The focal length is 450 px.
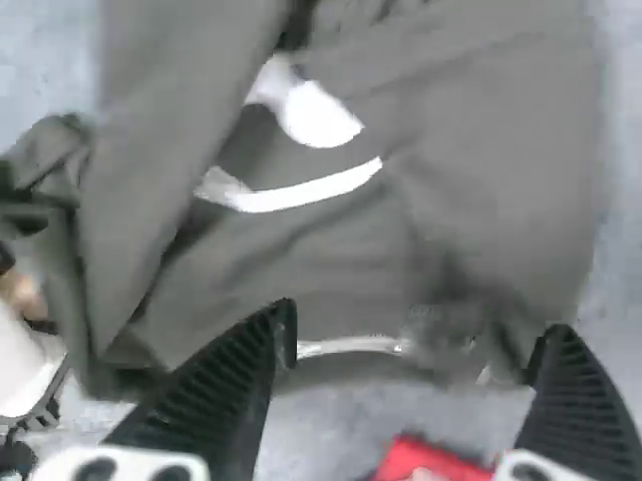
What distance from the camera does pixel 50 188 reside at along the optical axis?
201mm

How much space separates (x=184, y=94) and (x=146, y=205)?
0.05 m

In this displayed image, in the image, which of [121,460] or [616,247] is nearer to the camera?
[121,460]

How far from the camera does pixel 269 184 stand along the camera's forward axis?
0.19m

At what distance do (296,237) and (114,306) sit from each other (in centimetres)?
9.5

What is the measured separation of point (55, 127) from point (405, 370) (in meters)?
0.19

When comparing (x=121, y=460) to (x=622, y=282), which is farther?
(x=622, y=282)

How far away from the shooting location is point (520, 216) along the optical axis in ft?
0.60

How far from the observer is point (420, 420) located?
0.24m

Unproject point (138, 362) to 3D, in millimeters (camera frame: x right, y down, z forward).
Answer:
(-92, 66, 239)

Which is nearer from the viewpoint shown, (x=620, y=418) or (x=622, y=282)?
(x=620, y=418)

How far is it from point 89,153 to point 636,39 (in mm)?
210

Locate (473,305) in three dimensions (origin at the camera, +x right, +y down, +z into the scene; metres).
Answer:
(0.072, 0.031, 0.207)

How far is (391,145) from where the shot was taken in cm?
17.9

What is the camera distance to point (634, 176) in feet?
0.58

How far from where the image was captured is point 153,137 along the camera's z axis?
18.2 cm

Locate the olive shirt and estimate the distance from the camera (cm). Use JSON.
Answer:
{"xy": [402, 200], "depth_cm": 18.7}

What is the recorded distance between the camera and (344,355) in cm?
22.6
